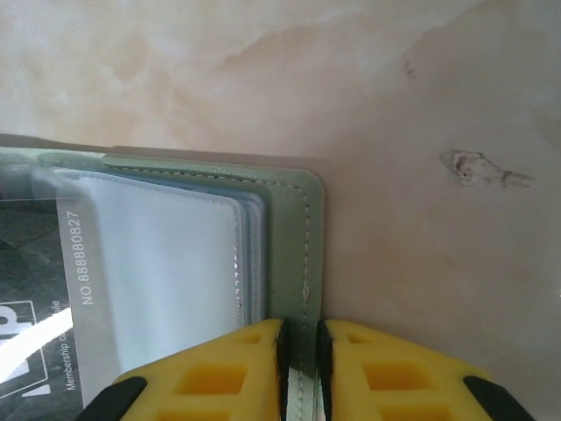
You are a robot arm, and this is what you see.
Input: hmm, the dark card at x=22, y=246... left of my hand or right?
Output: Left
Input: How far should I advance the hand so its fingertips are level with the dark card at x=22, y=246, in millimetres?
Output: 16 millimetres
